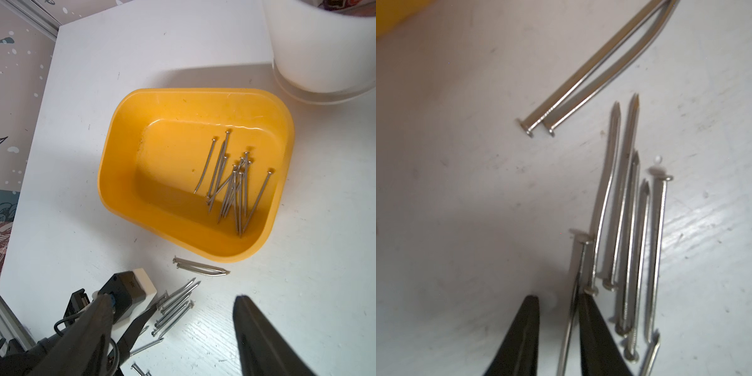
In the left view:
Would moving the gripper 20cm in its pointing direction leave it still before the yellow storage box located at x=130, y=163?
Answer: yes
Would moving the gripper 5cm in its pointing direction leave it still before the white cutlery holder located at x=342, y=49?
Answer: yes
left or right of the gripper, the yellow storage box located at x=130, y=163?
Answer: left
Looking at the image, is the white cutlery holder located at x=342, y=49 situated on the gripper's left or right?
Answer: right
